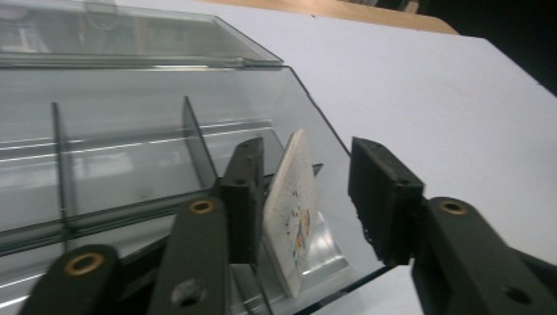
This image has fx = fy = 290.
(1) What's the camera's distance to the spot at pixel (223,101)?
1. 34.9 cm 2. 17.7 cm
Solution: 2
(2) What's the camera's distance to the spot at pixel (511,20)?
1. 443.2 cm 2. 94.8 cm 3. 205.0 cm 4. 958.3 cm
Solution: 2
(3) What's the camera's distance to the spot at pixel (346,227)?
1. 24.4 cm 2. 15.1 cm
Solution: 2
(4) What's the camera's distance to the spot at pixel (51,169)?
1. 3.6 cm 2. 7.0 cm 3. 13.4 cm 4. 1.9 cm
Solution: 3
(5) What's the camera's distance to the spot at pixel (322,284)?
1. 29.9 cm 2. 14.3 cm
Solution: 2
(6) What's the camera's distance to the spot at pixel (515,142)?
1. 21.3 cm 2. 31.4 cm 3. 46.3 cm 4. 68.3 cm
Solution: 2
